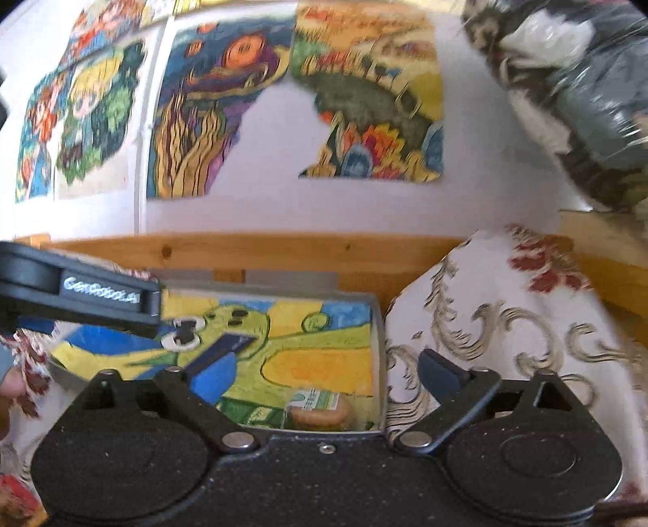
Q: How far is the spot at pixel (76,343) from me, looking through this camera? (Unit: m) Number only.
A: 0.262
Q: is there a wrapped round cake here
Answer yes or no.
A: Yes.
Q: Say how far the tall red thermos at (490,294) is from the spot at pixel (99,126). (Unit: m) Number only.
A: No tall red thermos in view.
